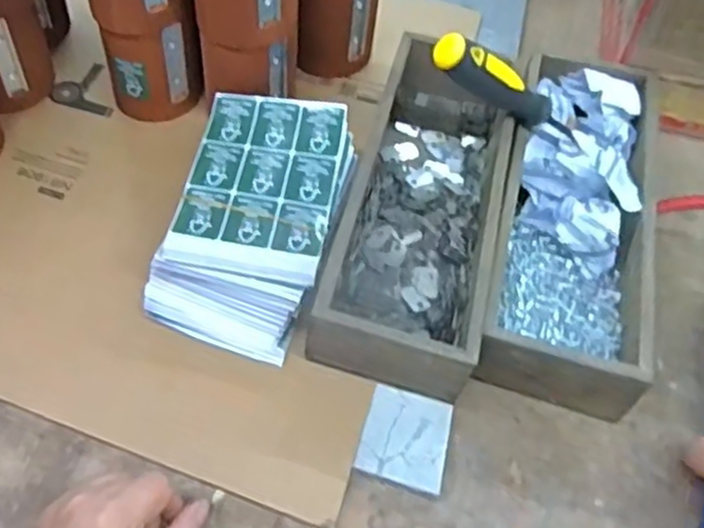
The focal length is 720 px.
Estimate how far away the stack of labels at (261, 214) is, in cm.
52.6
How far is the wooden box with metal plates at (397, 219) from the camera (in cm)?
53.4
